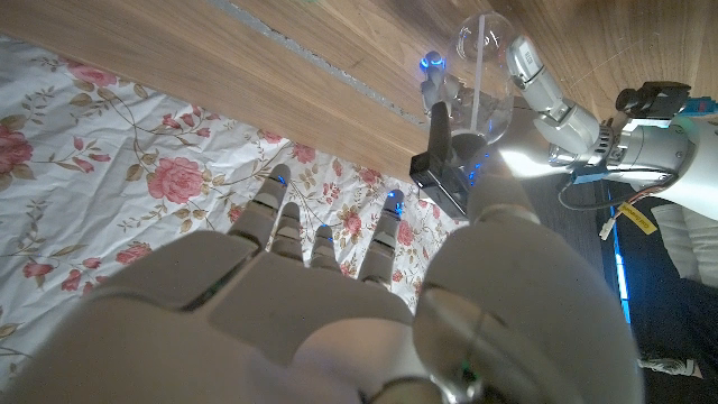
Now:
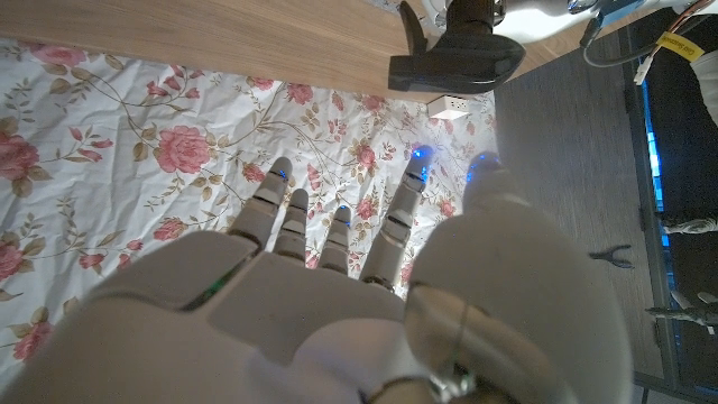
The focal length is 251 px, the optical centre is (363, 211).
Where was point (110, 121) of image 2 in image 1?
[116, 139]
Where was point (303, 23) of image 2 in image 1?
[319, 102]
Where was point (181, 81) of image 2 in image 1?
[196, 119]
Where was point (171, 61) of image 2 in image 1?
[193, 101]
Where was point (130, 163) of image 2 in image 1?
[120, 181]
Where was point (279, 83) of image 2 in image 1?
[287, 141]
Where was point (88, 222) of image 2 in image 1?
[51, 229]
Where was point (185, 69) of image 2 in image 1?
[204, 110]
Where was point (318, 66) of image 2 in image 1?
[325, 136]
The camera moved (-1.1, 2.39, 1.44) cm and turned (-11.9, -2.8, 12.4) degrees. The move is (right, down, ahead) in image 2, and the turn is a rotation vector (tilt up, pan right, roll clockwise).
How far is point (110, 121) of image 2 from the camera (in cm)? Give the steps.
In image 1: (116, 139)
Lens distortion: small, but non-square pixels can throw off triangulation
Depth ≈ 39.0 cm
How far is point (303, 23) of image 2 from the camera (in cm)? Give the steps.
In image 1: (319, 102)
Lens distortion: small, but non-square pixels can throw off triangulation
Depth ≈ 39.8 cm
